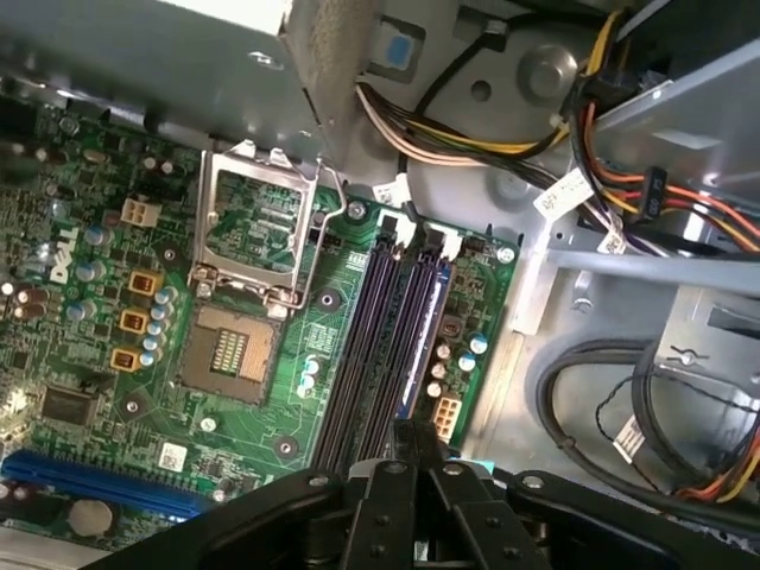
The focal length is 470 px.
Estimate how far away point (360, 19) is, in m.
0.158
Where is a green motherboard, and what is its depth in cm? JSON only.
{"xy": [144, 377], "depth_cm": 22.1}
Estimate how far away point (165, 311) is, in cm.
21.4
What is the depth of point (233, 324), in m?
0.216
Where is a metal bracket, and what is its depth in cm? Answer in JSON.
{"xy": [215, 270], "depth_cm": 21.1}
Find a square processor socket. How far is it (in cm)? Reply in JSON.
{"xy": [230, 349], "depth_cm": 21.9}
